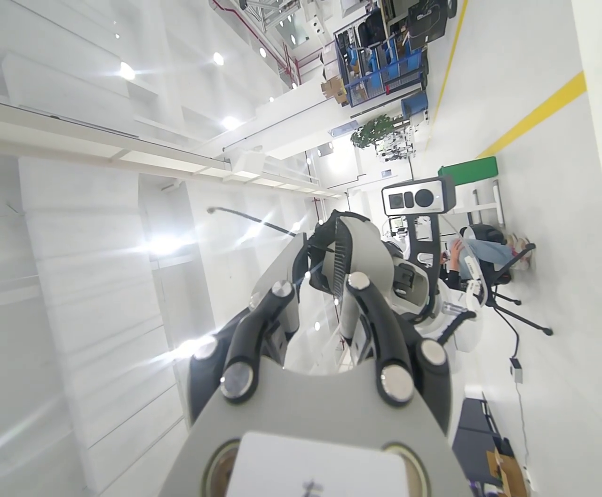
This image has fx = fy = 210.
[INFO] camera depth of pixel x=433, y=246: 22.7 cm
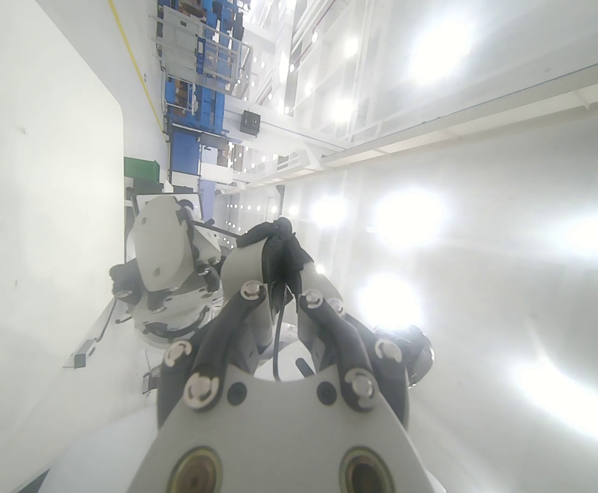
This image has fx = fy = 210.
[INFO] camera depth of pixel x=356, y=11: 388.4 cm
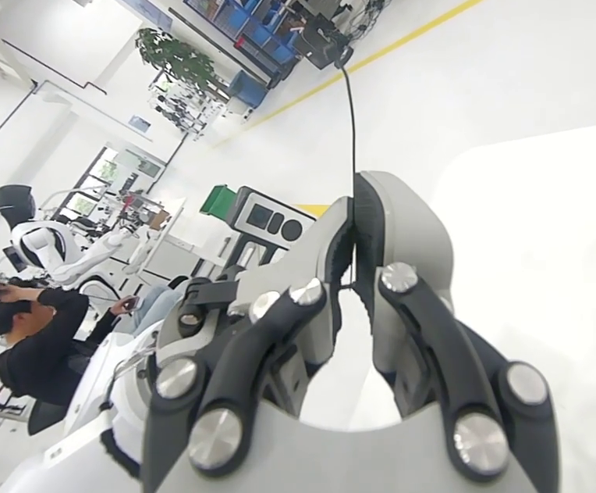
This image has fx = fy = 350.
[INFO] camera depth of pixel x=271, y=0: 412.7 cm
